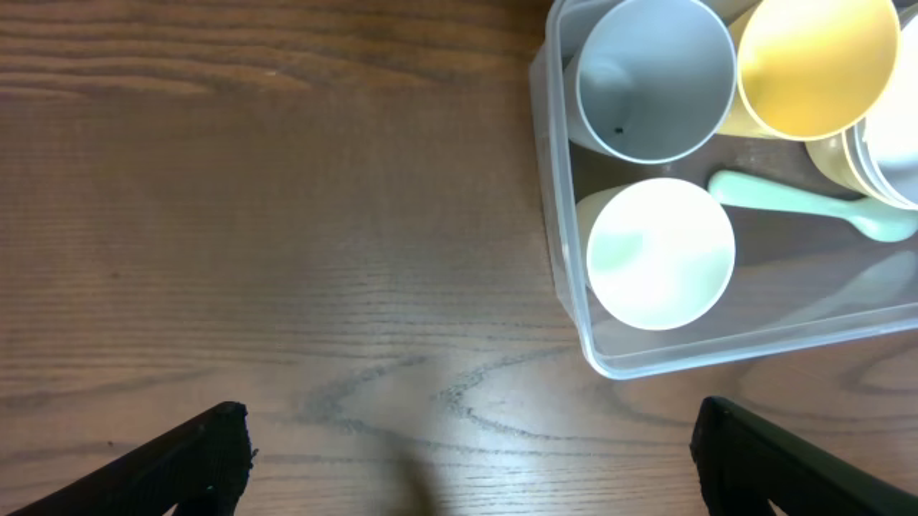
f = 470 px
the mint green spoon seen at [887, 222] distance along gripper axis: 223 millimeters
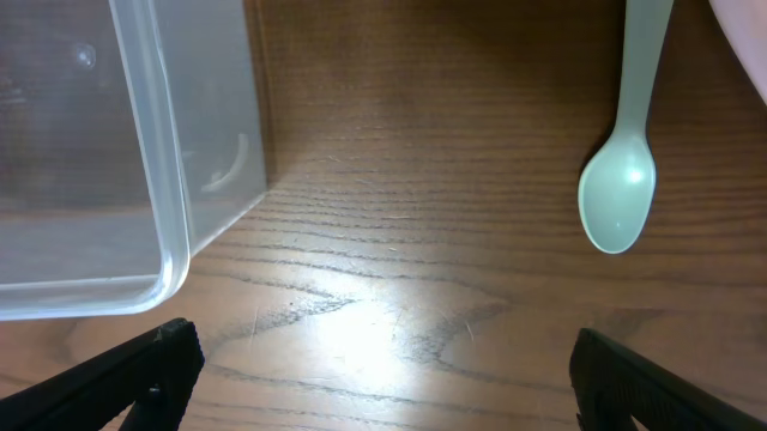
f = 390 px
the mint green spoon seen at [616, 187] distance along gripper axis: 97 millimeters
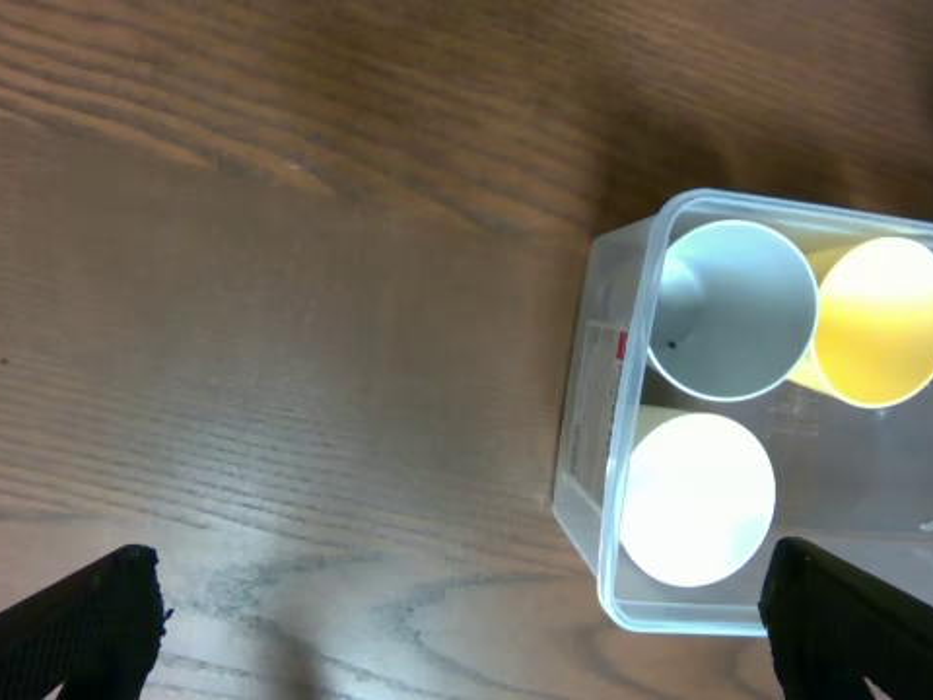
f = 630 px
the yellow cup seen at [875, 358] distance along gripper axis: 201 millimeters
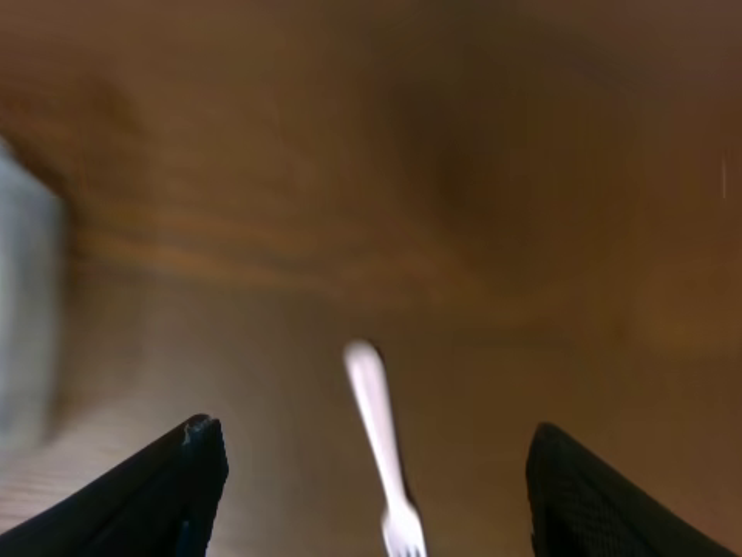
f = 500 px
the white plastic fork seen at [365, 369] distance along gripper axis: 205 millimeters
